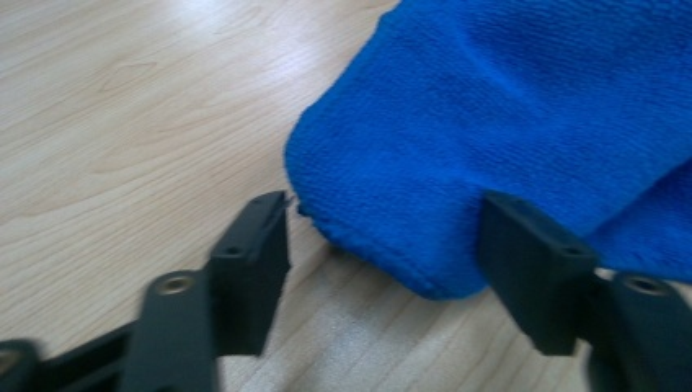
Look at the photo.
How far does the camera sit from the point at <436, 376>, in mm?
103 millimeters
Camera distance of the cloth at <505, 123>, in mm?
117 millimeters
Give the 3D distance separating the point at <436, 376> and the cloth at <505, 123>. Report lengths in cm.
8.2 centimeters
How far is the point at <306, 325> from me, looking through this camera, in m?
0.112 meters
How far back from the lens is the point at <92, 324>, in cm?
11.5 centimeters
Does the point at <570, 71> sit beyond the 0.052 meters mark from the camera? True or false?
true
